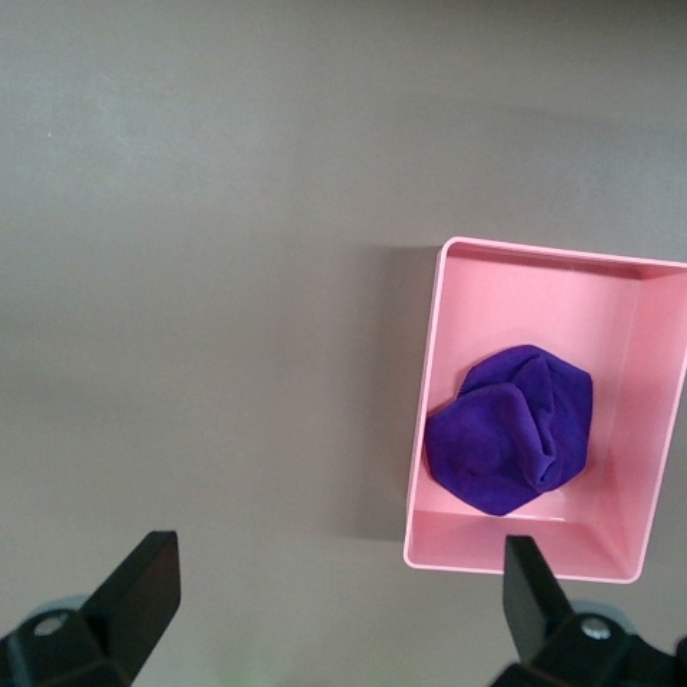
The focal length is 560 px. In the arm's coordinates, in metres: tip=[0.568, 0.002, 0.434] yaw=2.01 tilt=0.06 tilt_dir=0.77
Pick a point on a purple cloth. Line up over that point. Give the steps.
Purple cloth: pixel (505, 442)
Spot straight below the gripper: (362, 332)
Error right in the image ≈ 0.150 m
Error up in the image ≈ -0.116 m
Image right, in the arm's axes = (cos(yaw), sin(yaw)) = (cos(2.01), sin(2.01)) = (-0.425, 0.905)
Image up, in the arm's axes = (-sin(yaw), cos(yaw)) = (-0.905, -0.425)
Move = error right × image right + error up × image up = 0.150 × (-0.425, 0.905) + (-0.116) × (-0.905, -0.425) = (0.041, 0.185) m
New position = tip + move = (0.568, 0.002) + (0.041, 0.185) = (0.609, 0.187) m
Length of the move = √(0.041² + 0.185²) = 0.189 m
Lined up to begin with (within 0.02 m)? 0.189 ≥ 0.02, so no
